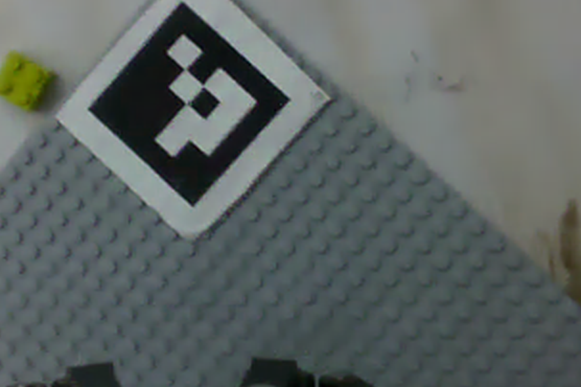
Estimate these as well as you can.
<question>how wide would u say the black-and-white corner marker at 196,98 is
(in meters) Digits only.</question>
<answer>0.073</answer>
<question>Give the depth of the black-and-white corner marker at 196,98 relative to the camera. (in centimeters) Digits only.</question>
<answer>31.7</answer>
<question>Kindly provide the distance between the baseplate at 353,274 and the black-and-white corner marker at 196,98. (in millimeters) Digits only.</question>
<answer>84</answer>
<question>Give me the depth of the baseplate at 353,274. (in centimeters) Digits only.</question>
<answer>30.2</answer>
